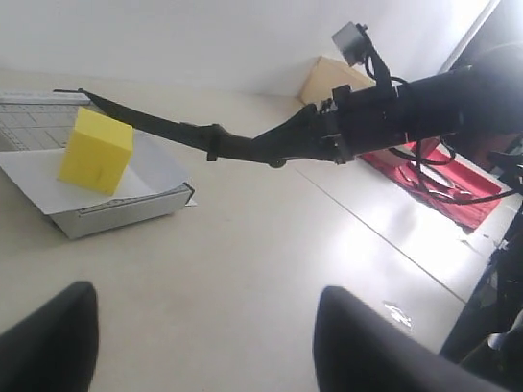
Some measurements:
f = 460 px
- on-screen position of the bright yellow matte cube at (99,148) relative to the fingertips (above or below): above
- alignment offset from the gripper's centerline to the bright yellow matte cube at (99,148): left by 105 millimetres; down by 35 millimetres
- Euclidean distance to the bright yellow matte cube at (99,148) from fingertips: 373 millimetres
